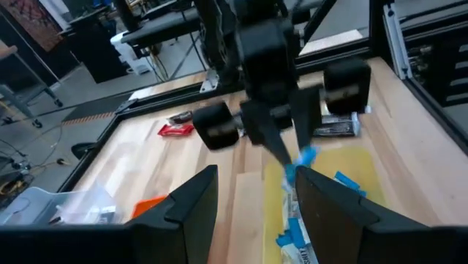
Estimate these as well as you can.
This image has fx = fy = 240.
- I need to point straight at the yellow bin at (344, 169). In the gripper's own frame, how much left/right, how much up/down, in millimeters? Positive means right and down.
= (+132, +95)
